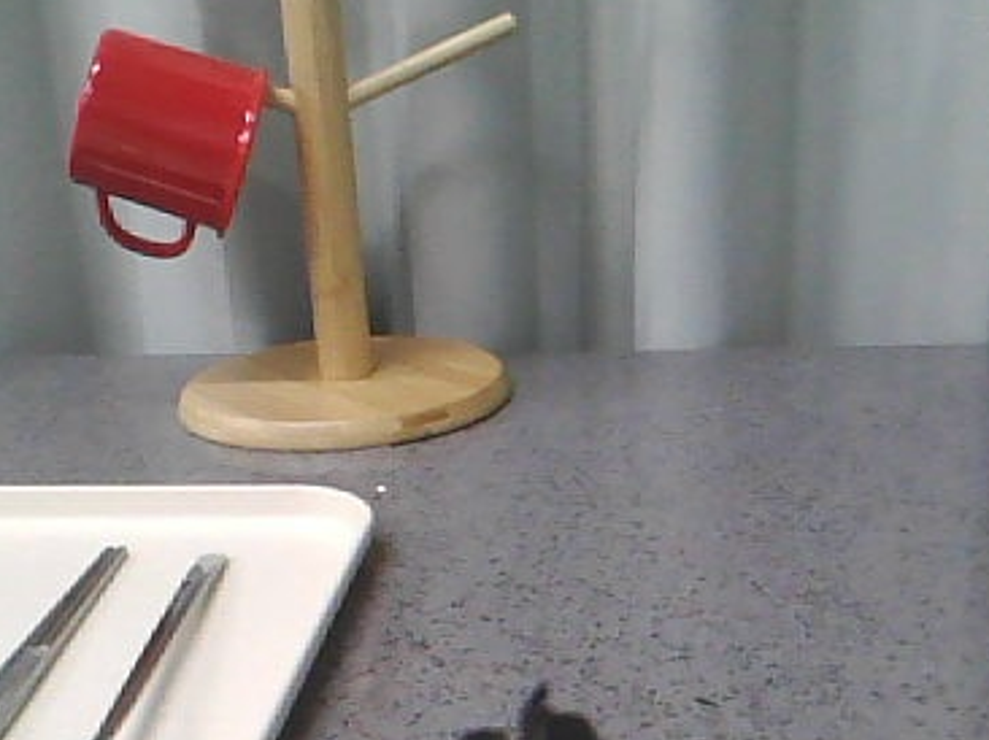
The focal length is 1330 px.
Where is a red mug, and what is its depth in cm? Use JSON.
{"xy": [166, 130], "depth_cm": 52.8}
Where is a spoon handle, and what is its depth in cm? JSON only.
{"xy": [206, 568], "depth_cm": 43.2}
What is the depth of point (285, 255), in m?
0.699
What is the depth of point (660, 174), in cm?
64.8
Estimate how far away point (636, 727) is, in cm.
33.6
